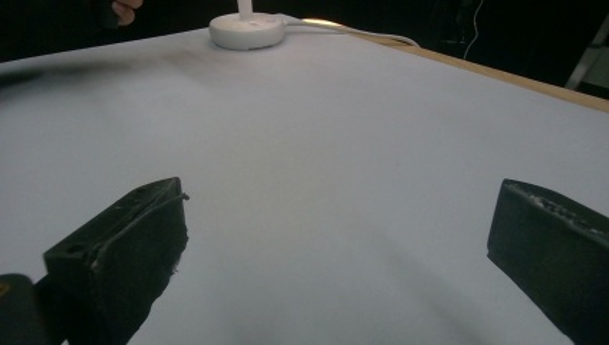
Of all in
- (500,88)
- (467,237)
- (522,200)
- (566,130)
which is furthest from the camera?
(500,88)

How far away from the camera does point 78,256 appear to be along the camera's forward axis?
55 mm

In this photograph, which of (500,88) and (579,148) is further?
(500,88)

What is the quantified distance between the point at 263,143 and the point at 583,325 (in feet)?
0.78

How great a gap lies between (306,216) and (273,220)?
22 mm

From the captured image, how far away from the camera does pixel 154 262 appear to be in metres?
0.07

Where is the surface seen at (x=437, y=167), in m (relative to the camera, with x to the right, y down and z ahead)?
(0.108, -0.004, 0.253)

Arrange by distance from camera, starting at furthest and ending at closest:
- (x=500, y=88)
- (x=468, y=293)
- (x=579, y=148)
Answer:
(x=500, y=88), (x=579, y=148), (x=468, y=293)

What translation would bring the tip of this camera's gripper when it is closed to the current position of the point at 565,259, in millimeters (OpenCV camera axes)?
(50, 13, -42)

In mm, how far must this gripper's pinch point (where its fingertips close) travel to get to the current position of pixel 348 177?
132

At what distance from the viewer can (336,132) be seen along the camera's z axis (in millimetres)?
291

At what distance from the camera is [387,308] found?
0.16 meters

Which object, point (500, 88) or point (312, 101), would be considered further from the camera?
point (500, 88)

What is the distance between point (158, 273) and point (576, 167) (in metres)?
0.32

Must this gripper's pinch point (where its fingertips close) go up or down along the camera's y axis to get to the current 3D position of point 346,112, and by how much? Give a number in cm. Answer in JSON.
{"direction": "up", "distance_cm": 6.8}

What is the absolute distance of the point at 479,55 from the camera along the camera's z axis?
1382mm

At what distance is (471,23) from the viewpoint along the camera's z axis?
1341mm

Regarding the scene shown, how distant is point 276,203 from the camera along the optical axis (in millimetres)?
219

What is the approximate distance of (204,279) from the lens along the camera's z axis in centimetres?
17.2

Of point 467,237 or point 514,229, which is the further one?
point 467,237

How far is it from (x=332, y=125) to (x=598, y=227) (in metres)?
0.24

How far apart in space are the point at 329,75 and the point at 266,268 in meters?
0.29

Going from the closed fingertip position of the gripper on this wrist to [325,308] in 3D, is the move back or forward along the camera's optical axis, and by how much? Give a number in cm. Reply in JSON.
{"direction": "forward", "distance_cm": 4.8}

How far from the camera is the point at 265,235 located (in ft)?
0.65

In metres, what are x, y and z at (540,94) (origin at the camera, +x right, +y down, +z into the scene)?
(0.276, -0.091, 0.361)

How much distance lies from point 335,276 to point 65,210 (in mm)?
187

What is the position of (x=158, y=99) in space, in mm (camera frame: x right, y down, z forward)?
(-159, -79, 341)
